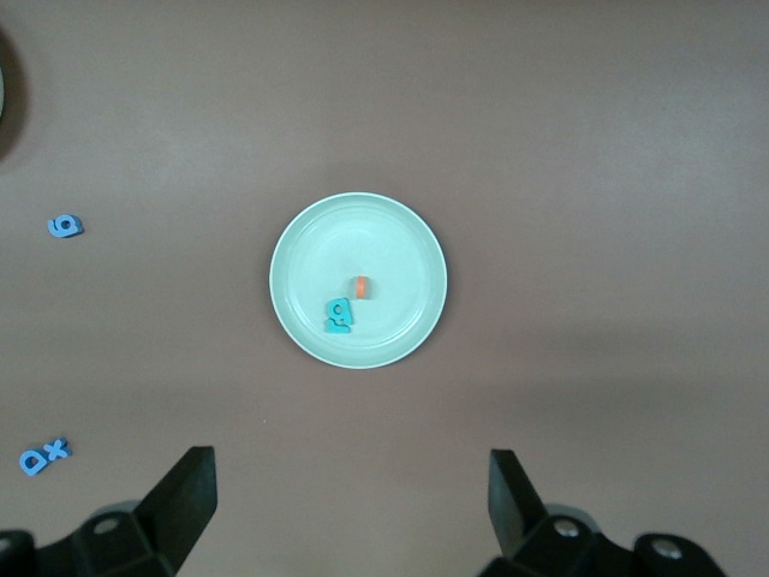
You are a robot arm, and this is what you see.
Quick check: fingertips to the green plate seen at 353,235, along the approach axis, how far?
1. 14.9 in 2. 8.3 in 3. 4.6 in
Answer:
1.
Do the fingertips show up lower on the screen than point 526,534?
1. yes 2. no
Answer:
2.
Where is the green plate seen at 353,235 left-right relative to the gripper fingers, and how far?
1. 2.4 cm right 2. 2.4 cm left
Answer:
2.
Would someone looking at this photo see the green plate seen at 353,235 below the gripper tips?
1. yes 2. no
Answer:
2.
